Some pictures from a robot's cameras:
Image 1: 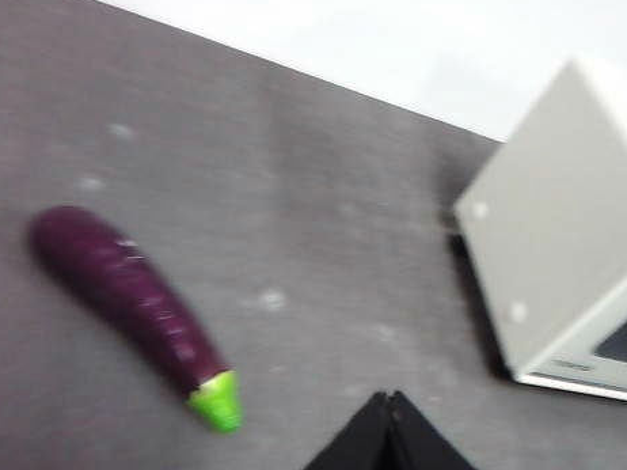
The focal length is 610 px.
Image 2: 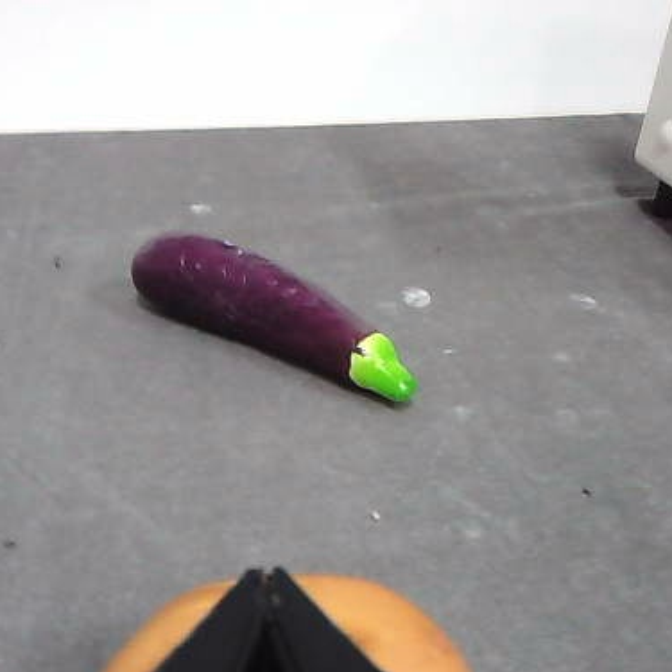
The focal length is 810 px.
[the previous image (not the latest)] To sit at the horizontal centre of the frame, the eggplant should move right.
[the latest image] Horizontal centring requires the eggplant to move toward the right.
